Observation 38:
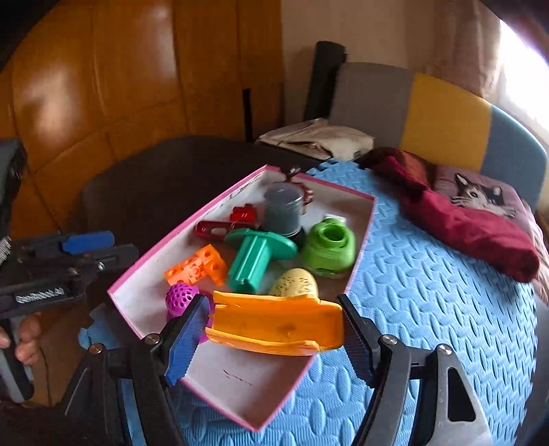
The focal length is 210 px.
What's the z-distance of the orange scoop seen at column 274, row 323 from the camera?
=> 0.098 metres
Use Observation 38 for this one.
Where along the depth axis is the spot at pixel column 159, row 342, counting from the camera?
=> 0.068 metres
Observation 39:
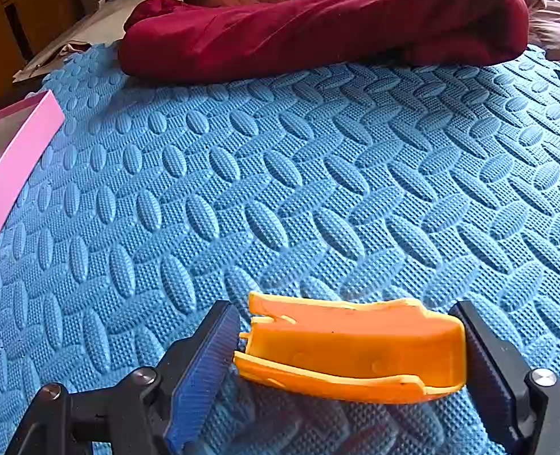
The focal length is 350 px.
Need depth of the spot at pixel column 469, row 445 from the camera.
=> 0.086 metres
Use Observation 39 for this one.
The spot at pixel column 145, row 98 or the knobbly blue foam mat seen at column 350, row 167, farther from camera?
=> the spot at pixel column 145, row 98
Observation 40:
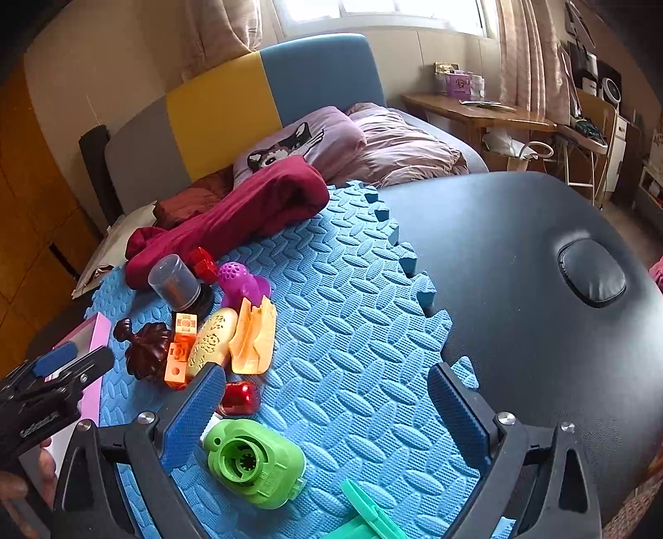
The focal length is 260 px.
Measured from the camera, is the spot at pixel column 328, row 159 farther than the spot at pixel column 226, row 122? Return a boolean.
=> false
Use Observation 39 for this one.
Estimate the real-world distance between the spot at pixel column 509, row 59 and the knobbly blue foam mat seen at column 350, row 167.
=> 0.156 metres
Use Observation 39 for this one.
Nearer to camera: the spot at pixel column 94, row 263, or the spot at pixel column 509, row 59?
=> the spot at pixel column 94, row 263
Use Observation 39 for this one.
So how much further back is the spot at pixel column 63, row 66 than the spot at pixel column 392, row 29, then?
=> 0.161 metres
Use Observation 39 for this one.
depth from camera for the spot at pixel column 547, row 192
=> 0.139 metres
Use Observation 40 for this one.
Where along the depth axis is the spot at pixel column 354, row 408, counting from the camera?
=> 0.163 metres
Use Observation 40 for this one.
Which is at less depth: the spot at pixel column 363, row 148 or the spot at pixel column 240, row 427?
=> the spot at pixel column 240, row 427
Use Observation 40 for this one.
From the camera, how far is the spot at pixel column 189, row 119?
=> 0.641 metres
